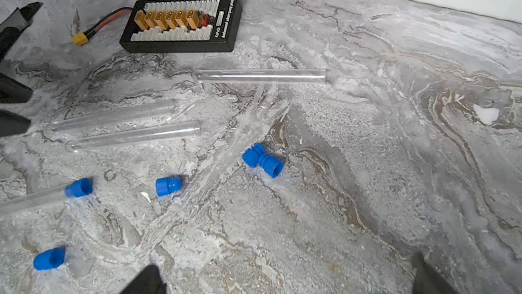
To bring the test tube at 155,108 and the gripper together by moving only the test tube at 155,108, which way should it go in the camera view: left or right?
Right
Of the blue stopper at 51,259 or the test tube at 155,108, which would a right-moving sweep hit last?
The test tube
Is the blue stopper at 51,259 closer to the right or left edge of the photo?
Left
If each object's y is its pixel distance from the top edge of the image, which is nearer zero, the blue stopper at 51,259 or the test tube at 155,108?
The test tube
